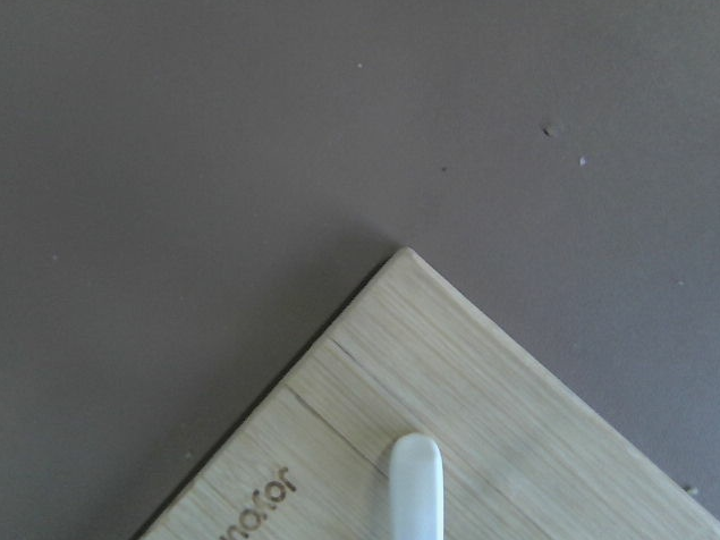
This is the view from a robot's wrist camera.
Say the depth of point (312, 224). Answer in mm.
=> Around 197 millimetres.
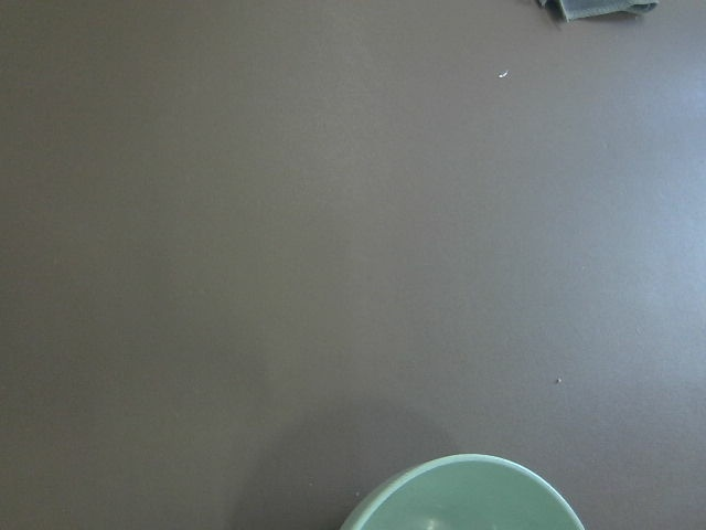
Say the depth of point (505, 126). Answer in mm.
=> Around 346 millimetres.
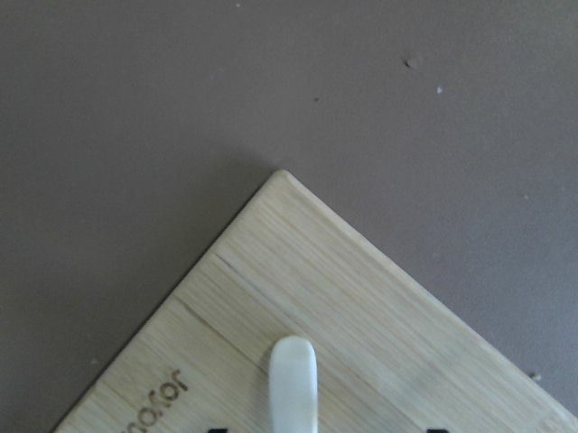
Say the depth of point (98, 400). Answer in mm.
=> Around 163 millimetres.
